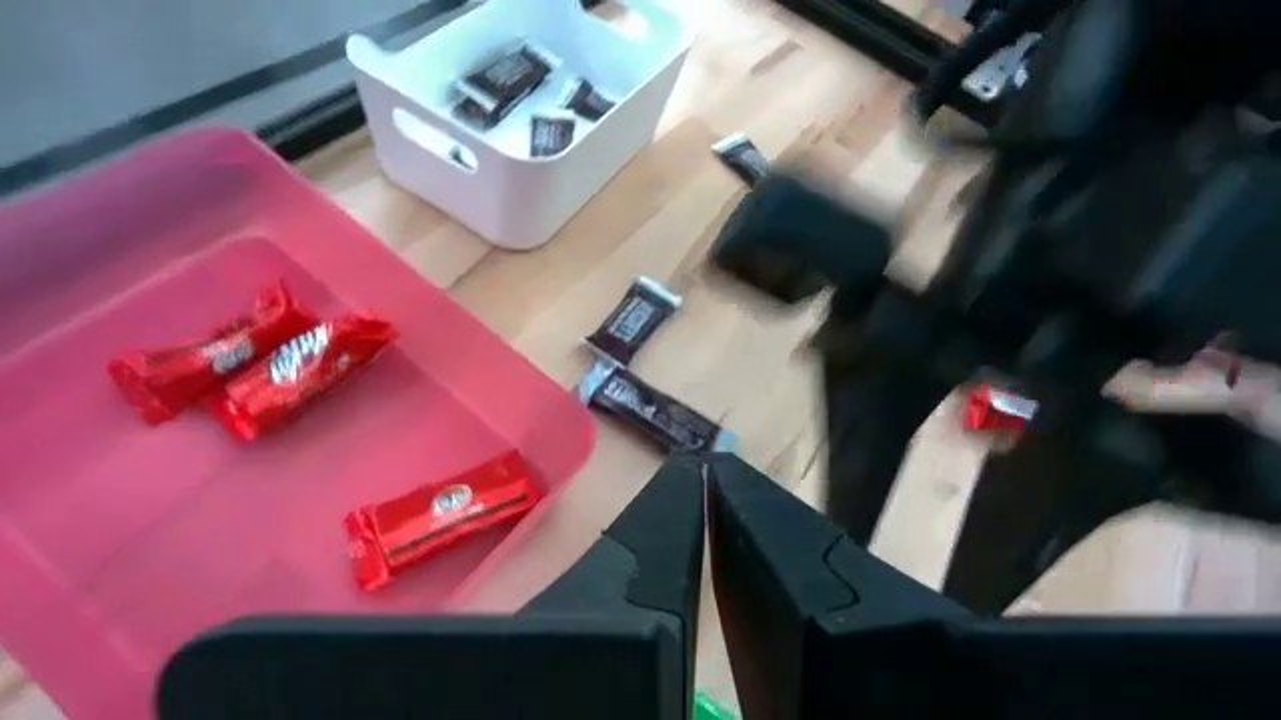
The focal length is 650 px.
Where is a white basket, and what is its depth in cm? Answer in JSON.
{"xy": [513, 197], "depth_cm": 35.8}
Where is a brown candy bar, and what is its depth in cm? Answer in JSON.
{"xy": [673, 427], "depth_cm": 34.8}
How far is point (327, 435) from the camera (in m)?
0.313
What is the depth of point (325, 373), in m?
0.312
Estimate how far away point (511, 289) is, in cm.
38.7
